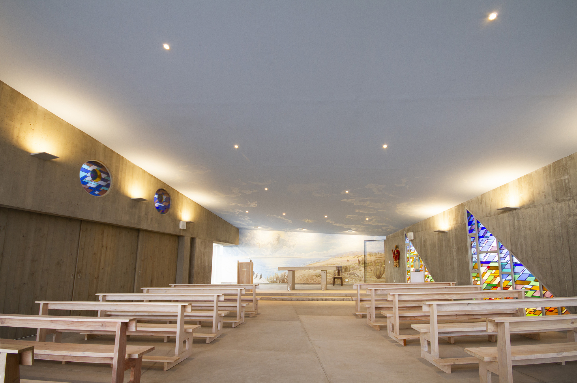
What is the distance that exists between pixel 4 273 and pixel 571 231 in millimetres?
8616

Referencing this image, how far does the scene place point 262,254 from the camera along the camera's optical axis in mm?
15469

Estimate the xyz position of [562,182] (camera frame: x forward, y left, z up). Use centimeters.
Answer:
(511, -439, 15)

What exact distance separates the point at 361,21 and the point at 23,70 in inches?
178

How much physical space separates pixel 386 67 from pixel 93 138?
5702 mm

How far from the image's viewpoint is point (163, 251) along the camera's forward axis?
9.39m

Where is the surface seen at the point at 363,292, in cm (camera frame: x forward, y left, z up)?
(1153, -271, -364)

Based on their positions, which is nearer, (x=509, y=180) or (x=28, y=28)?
(x=28, y=28)

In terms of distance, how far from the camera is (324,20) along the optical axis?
2998 mm

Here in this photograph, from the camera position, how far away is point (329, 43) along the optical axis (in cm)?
326

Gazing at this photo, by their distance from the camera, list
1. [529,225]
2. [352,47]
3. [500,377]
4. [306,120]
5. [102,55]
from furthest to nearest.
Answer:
[529,225] → [306,120] → [102,55] → [352,47] → [500,377]

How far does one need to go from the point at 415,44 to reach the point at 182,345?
13.5ft

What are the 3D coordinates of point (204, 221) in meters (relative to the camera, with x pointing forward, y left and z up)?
(11.77, 3.08, -1.12)

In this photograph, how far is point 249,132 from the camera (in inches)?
215

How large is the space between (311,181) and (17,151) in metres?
5.39

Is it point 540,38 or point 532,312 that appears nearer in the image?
point 540,38

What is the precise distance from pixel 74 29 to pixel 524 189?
738cm

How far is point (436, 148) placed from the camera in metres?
5.29

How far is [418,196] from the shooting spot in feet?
26.3

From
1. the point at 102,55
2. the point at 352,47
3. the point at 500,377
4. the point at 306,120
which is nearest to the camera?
the point at 500,377

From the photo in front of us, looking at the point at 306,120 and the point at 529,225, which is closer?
the point at 306,120

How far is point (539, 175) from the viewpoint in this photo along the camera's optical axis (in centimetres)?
560

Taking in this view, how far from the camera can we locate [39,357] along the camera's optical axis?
2.84 m
